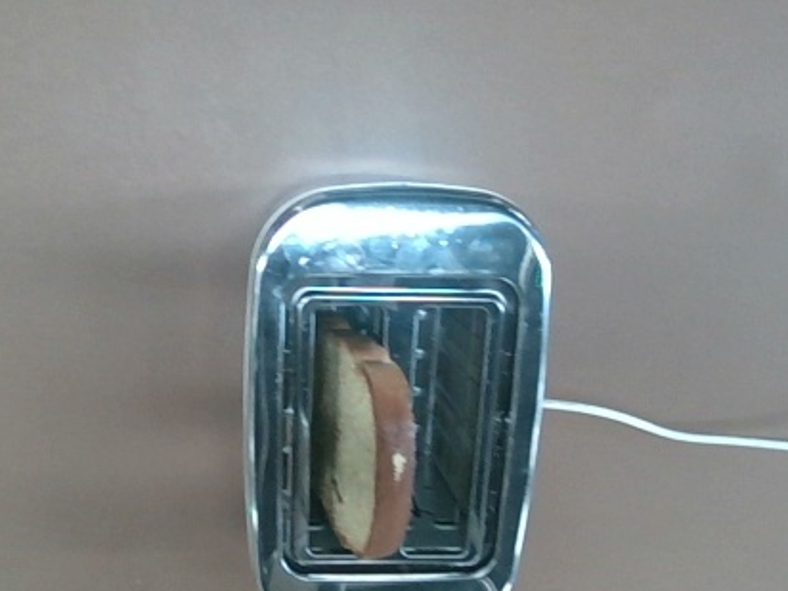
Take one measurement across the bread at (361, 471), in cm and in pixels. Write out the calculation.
Real size ≈ 10.9 cm
Endpoints: (358, 555), (368, 337)
Size in pixels = √((368 - 358)² + (555 - 337)²) = 218 px
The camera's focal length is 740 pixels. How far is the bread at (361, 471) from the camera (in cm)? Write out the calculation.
Depth = focal length × real size / size in pixels = 740 × 10.9 / 218 = 37.0 cm
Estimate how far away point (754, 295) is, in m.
0.559
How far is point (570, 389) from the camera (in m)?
0.576
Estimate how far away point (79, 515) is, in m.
0.596
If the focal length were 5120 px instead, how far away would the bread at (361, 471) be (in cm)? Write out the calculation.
Depth = focal length × real size / size in pixels = 5120 × 10.9 / 218 = 256.0 cm
